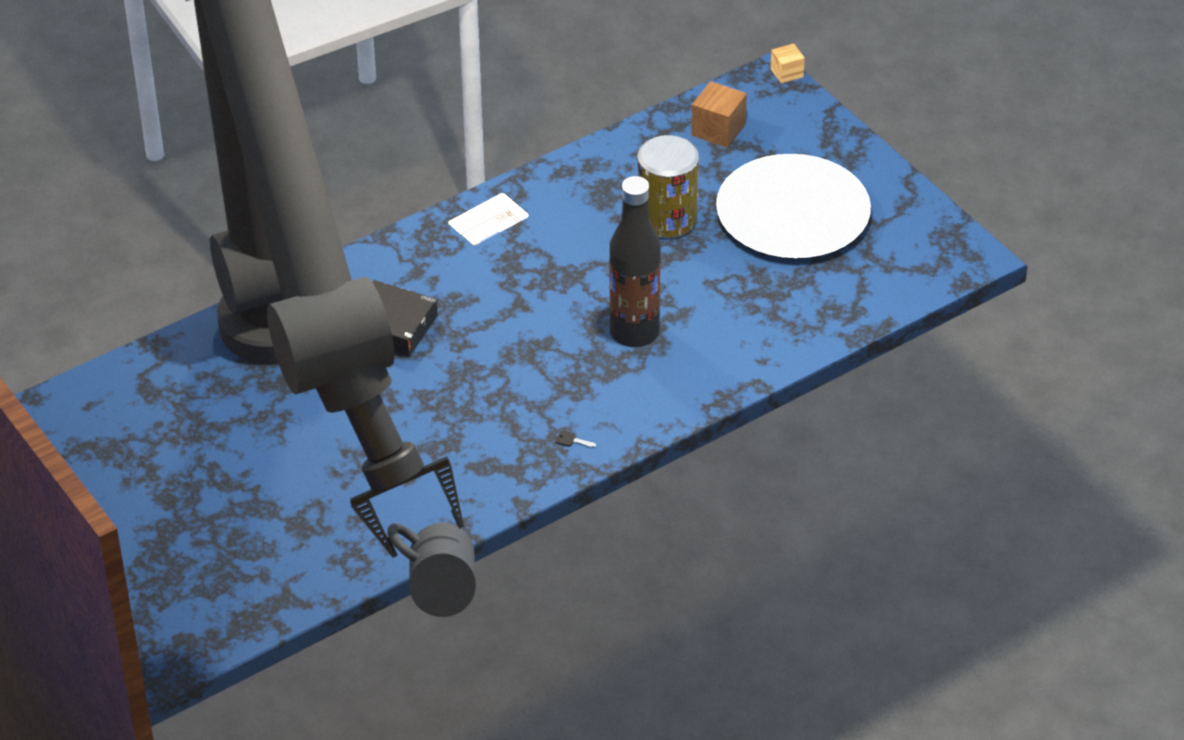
nearest pick (the can near (x=671, y=184), the mug near (x=437, y=567)): The mug
nearest pick (pixel (x=129, y=720), the plate near (x=793, y=205)): Pixel (x=129, y=720)
nearest pick (pixel (x=190, y=112), the bottle near (x=635, y=270)): The bottle near (x=635, y=270)
nearest pick (pixel (x=755, y=177), pixel (x=207, y=16)): Pixel (x=207, y=16)
estimated depth of pixel (x=812, y=252): 3.76 metres
estimated depth of pixel (x=258, y=307): 3.62 metres
range to pixel (x=849, y=223): 3.80 metres
